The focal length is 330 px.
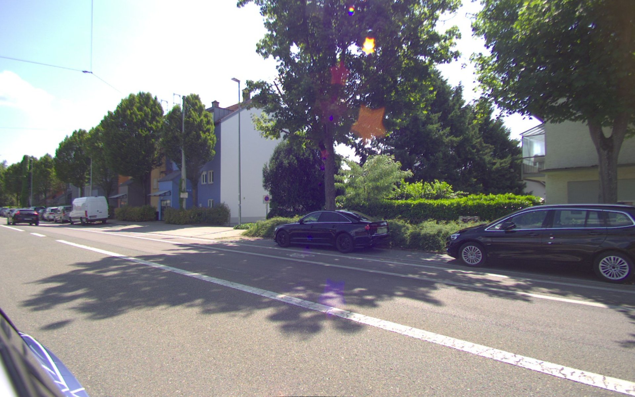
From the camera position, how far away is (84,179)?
48.4 metres

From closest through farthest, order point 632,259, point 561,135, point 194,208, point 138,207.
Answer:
point 632,259 → point 561,135 → point 194,208 → point 138,207

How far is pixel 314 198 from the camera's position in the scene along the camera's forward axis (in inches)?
841

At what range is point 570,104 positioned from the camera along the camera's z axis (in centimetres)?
931

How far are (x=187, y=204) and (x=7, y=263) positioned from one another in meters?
24.3

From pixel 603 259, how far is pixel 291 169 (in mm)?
16366

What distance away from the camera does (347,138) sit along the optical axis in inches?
670

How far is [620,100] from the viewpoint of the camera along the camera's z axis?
27.4 feet

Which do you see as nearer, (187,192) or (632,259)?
(632,259)

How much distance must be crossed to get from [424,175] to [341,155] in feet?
48.8

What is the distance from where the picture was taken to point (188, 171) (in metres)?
28.6

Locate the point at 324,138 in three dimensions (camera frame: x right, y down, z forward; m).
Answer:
(0.56, -2.80, 16.17)

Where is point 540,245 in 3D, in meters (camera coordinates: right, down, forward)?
(5.30, 1.09, 7.67)

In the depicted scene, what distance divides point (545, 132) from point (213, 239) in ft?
57.9

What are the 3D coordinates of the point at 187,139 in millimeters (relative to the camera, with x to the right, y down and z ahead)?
(-10141, -4547, 26779)

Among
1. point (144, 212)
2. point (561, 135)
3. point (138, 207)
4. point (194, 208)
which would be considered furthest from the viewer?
point (138, 207)

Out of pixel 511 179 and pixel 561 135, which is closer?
pixel 561 135

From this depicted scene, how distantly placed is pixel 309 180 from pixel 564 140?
1364 cm

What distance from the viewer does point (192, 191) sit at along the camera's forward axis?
29.4 metres

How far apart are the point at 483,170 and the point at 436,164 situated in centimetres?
1280

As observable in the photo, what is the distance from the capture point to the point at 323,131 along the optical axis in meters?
15.7

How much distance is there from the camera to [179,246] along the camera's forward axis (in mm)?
12888

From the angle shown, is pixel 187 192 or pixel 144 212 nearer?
pixel 187 192
